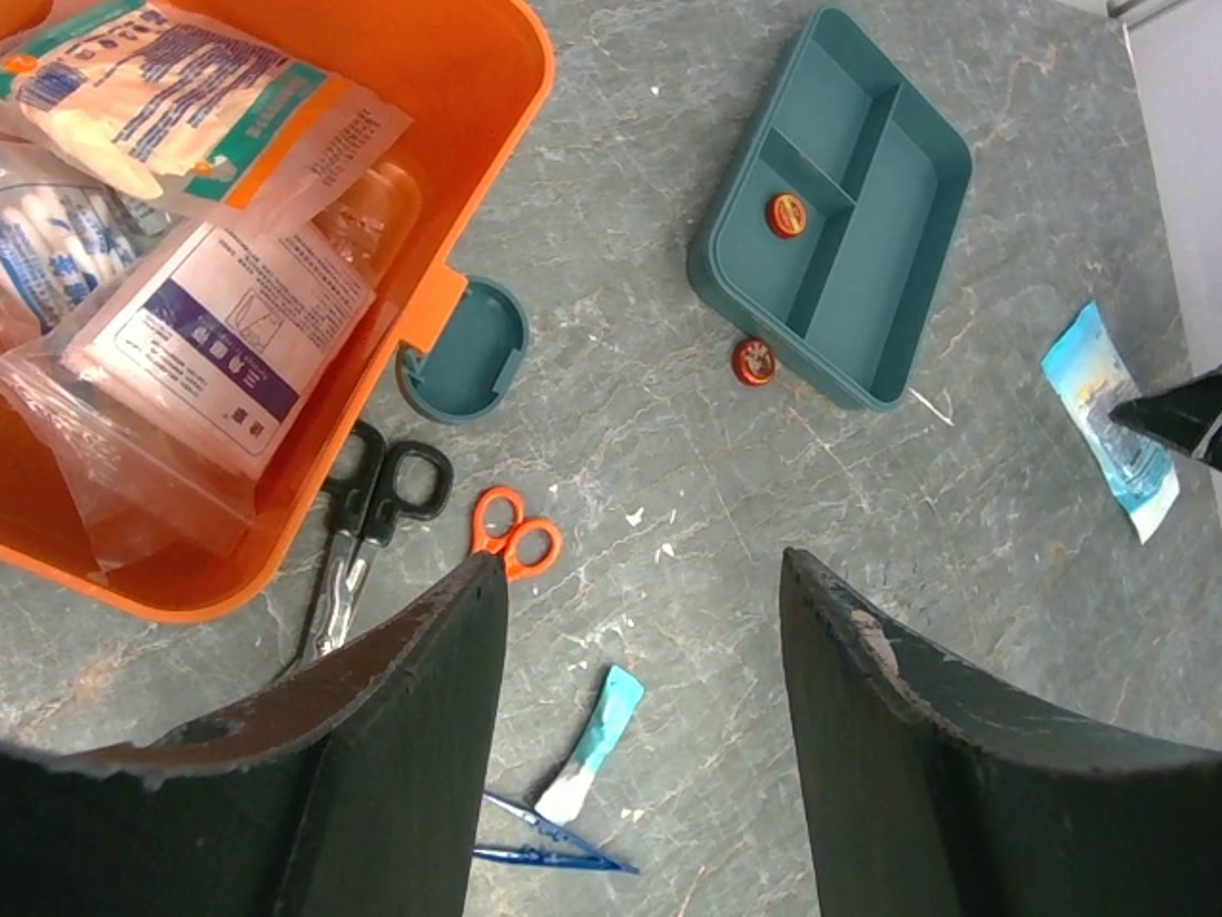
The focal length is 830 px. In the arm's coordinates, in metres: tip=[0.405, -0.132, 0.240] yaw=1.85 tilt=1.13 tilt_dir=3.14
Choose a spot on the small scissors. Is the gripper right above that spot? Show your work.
Small scissors: pixel (371, 505)
Spot straight below the gripper: (367, 586)
Offset right in the image ≈ -0.001 m
Offset up in the image ≈ 0.034 m
Image right, in the arm's axes = (cos(yaw), sin(yaw)) = (cos(1.85), sin(1.85)) = (-0.276, 0.961)
Image up, in the arm's axes = (-sin(yaw), cos(yaw)) = (-0.961, -0.276)
Move = offset right · image right + offset up · image up = -0.001 · (-0.276, 0.961) + 0.034 · (-0.961, -0.276) = (-0.032, -0.010) m
Goal = tip + move = (0.405, -0.132) + (-0.032, -0.010) = (0.373, -0.142) m
Length of the move = √((-0.032)² + (-0.010)²) = 0.034 m
Lined up (within 0.02 m)? 0.034 ≥ 0.02, so no
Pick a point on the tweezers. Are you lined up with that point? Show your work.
Tweezers: pixel (505, 854)
Spot straight below the gripper: (367, 586)
Offset right in the image ≈ 0.065 m
Offset up in the image ≈ -0.115 m
Image right, in the arm's axes = (cos(yaw), sin(yaw)) = (cos(1.85), sin(1.85)) = (-0.276, 0.961)
Image up, in the arm's axes = (-sin(yaw), cos(yaw)) = (-0.961, -0.276)
Move = offset right · image right + offset up · image up = 0.065 · (-0.276, 0.961) + (-0.115) · (-0.961, -0.276) = (0.093, 0.094) m
Goal = tip + move = (0.405, -0.132) + (0.093, 0.094) = (0.498, -0.038) m
Length of the move = √(0.093² + 0.094²) = 0.132 m
Lined up (within 0.02 m)? 0.132 ≥ 0.02, so no
